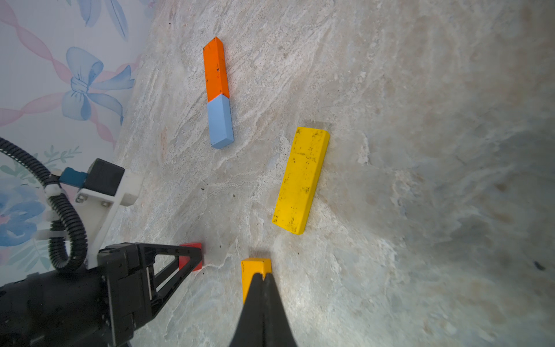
Measure longest side of the blue block located at (x=220, y=129).
A) 7.5 inches
B) 2.5 inches
C) 4.3 inches
B)
To pick up the yellow block located at (x=311, y=140), how wide is it across?
A) 1.2 inches
B) 0.5 inches
C) 1.8 inches
D) 0.8 inches
A)
I want the one farther from the camera, the orange block located at (x=212, y=52) or the yellow block located at (x=311, y=140).
A) the yellow block
B) the orange block
B)
Compute the real length of the yellow block located at (x=311, y=140).
A) 5.9 inches
B) 3.5 inches
C) 2.1 inches
B)
Where along the depth axis is the blue block located at (x=220, y=129), counting from the camera?
A) 9.6 inches
B) 18.6 inches
C) 5.0 inches
A)
